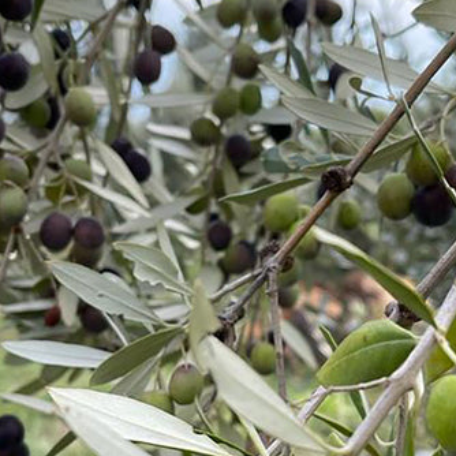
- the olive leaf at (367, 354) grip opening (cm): 1.3
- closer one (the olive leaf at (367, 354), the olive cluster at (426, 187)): olive leaf
